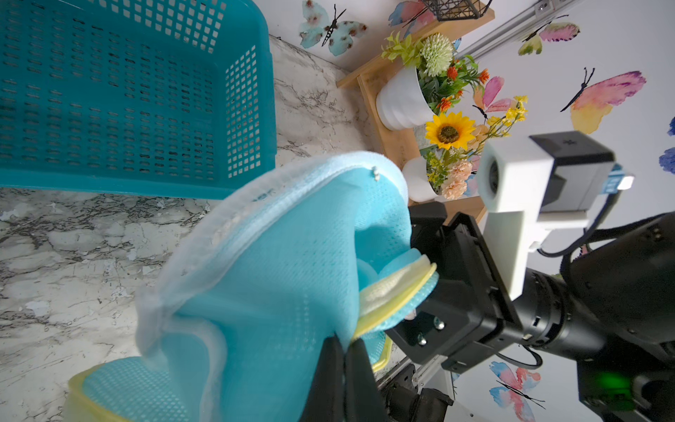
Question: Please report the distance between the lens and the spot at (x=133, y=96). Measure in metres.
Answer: 0.305 m.

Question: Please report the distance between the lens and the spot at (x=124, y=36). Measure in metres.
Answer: 0.307 m.

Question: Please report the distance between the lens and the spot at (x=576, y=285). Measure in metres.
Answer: 0.156 m.

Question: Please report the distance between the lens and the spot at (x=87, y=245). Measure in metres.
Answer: 0.264 m.

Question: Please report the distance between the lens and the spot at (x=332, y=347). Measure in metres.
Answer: 0.085 m.

